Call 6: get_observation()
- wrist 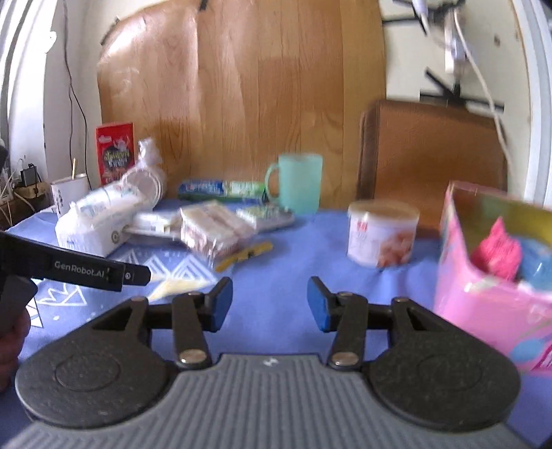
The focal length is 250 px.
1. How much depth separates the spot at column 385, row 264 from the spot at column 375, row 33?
13.5 cm.
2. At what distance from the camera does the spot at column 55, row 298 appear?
19.4 cm.
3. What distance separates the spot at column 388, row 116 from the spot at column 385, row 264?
32.7 cm.
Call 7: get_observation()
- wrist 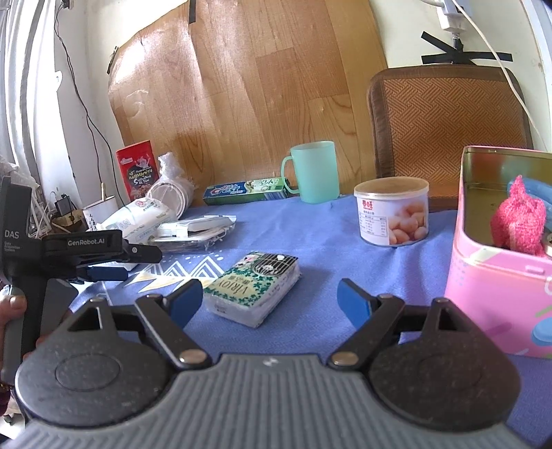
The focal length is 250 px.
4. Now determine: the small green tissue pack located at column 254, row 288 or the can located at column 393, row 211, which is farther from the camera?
The can.
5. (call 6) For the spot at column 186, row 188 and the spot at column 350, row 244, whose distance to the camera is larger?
The spot at column 186, row 188.
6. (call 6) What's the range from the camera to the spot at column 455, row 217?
19.7 cm.
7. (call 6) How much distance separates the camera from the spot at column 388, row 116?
43.4 cm.
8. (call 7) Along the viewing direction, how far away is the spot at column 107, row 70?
62.4 cm.
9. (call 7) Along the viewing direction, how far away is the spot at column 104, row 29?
56.4 cm.
